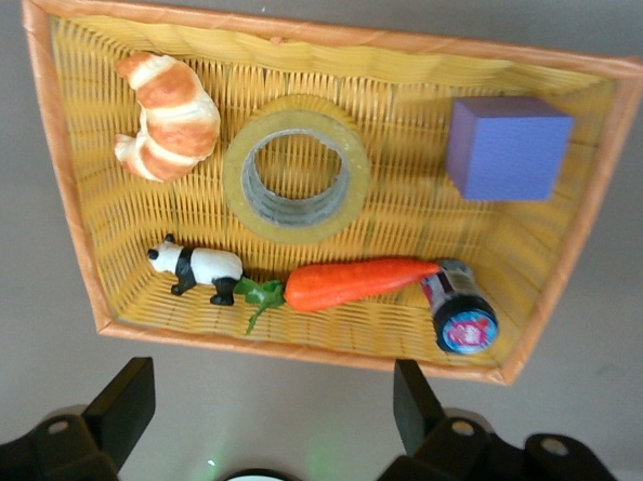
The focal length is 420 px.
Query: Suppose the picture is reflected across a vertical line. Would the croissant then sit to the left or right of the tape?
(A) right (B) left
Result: (A) right
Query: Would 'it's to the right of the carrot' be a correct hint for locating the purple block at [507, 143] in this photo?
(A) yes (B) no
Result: (A) yes
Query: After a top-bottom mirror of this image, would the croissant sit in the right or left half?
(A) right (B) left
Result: (B) left
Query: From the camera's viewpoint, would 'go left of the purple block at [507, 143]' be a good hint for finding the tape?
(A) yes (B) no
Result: (A) yes
